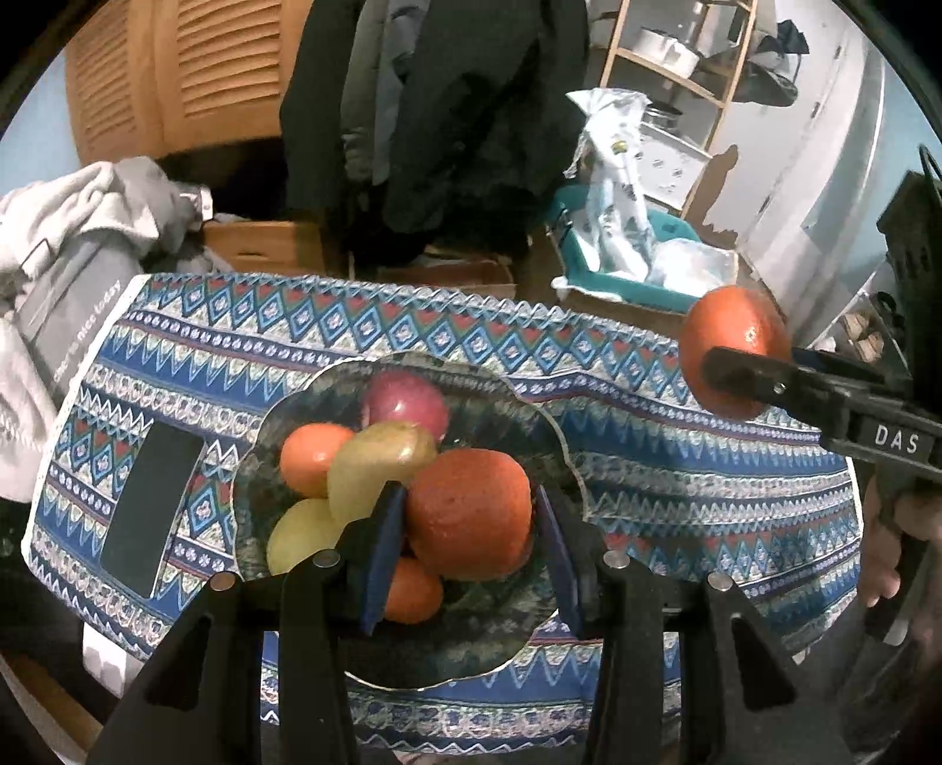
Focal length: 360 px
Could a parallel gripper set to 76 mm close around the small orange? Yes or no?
yes
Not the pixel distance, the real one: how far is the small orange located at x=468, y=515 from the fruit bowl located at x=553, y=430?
~169 mm
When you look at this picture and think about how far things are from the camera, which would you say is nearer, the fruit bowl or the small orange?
the small orange
